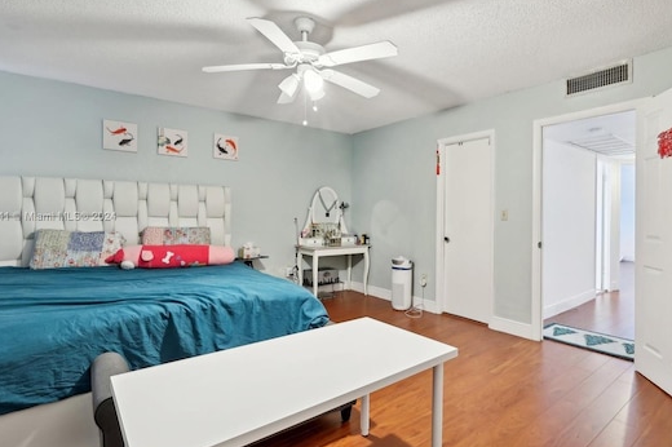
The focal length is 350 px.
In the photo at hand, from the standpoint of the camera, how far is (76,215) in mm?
3540

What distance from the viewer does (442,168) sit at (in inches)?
162

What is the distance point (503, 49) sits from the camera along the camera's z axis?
2.51m

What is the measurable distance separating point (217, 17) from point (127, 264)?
2201mm

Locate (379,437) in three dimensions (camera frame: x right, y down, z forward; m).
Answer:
(0.24, 1.15, 1.90)

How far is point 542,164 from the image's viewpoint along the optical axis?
3.19m

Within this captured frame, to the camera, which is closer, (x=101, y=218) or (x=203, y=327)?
(x=203, y=327)

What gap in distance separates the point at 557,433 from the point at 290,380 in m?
1.64

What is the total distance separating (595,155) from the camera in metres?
4.60

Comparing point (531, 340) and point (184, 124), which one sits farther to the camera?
point (184, 124)

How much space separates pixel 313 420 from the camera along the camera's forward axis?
6.76 feet

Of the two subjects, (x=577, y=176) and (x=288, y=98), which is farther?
(x=577, y=176)

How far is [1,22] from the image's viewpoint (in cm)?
247

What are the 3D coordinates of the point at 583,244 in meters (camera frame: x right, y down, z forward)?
(3.28, 0.28, 4.40)

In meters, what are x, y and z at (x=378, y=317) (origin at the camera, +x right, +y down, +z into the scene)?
(0.49, 1.06, 3.98)

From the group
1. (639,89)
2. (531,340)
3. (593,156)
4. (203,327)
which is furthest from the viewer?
(593,156)

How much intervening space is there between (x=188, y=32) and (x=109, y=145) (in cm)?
187

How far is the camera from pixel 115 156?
12.5ft

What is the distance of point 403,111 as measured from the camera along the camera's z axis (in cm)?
420

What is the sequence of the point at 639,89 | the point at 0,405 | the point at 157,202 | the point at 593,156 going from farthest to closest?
the point at 593,156 > the point at 157,202 > the point at 639,89 > the point at 0,405

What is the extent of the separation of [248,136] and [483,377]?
3.74 m

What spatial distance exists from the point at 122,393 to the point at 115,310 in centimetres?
91

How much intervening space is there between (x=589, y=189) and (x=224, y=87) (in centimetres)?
472
